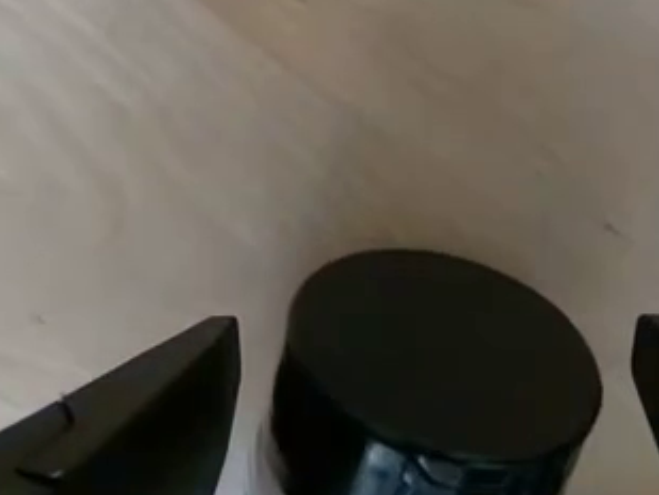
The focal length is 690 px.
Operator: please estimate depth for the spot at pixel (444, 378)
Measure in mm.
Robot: 91 mm.
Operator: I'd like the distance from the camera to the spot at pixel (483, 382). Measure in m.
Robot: 0.092 m.
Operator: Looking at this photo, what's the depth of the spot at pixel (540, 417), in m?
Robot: 0.088 m.
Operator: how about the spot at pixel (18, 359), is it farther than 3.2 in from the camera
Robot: Yep.
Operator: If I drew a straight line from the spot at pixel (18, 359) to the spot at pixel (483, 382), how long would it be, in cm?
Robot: 9.5 cm.
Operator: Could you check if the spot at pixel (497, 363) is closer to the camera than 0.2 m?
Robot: Yep.
